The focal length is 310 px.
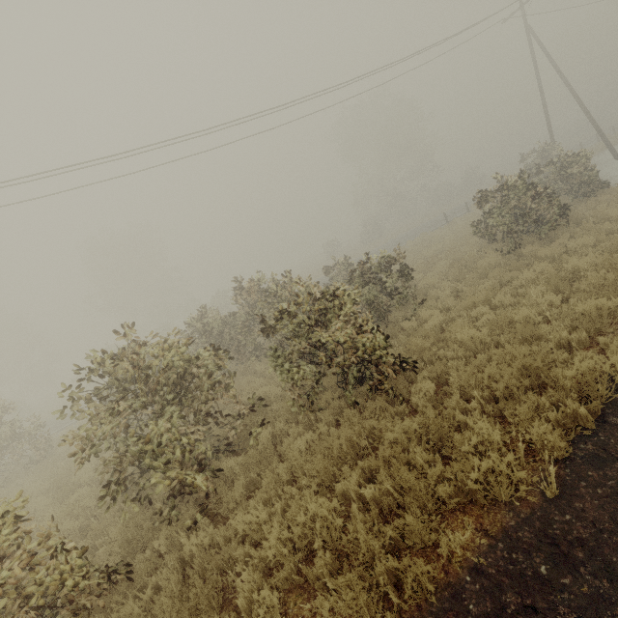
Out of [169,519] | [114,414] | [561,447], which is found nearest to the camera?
[561,447]

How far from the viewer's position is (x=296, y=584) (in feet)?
13.2

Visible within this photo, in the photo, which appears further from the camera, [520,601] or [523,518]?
[523,518]

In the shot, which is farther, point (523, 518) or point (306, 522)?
point (306, 522)

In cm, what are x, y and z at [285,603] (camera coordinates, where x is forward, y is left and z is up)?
(388, 30, -369)

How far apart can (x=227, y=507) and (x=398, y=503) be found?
328 centimetres

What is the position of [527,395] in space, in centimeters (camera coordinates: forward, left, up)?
(488, -346, -137)

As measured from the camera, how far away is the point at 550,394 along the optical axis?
4.50m

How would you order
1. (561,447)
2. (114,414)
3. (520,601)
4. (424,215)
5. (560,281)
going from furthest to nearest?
(424,215) > (560,281) > (114,414) > (561,447) > (520,601)

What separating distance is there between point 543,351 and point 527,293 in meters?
2.90

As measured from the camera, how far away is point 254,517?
15.3 ft

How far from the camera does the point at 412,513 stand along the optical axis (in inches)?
158

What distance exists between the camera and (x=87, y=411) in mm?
5738

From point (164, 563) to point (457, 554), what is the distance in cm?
481

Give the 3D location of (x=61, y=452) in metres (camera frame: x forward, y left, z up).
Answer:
(13.99, 11.22, -6.49)

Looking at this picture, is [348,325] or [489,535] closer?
[489,535]

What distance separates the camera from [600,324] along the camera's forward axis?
580 centimetres

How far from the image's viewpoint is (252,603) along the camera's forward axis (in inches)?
146

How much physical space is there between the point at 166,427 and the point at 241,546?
89.2 inches

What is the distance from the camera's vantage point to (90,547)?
6.54 meters
